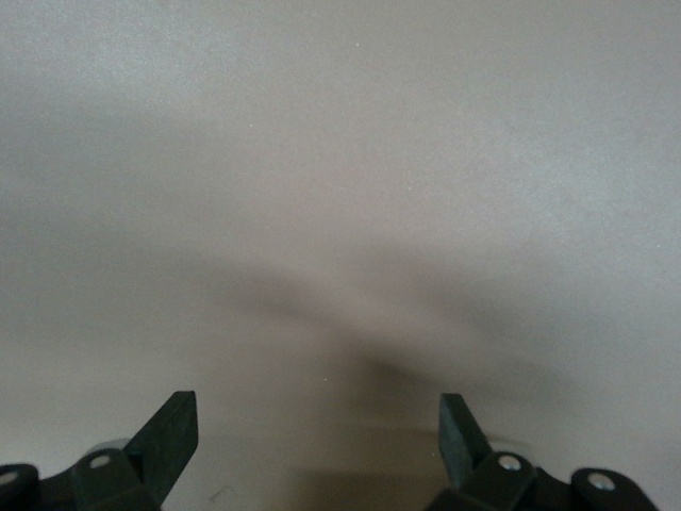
### Find the depth of point column 547, row 145. Report lengths in inches. Digits only.
9.5

### Let me check the distance from point column 233, row 212 to point column 272, row 362. Report lengths in inches. Digits only.
4.0

### How far into the scene is point column 233, row 212, counting from the camera (inches)? Digits only.
9.8

### Depth reading at point column 115, row 292 (inches)? Digits only.
10.2

### If you measured straight from point column 115, row 292 to point column 525, row 165 with a ruler, what would you get (inches)? Digits only.
10.4

